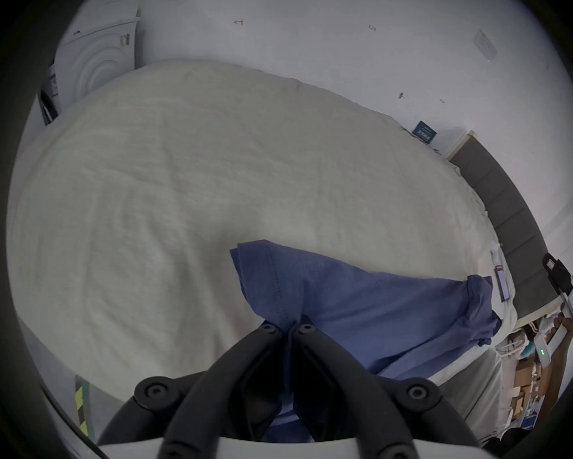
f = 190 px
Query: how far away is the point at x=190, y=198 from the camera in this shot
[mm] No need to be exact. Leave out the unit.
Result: 241
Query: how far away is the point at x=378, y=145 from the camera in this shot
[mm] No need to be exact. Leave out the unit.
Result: 493
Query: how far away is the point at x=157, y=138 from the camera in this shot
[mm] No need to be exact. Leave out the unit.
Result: 288
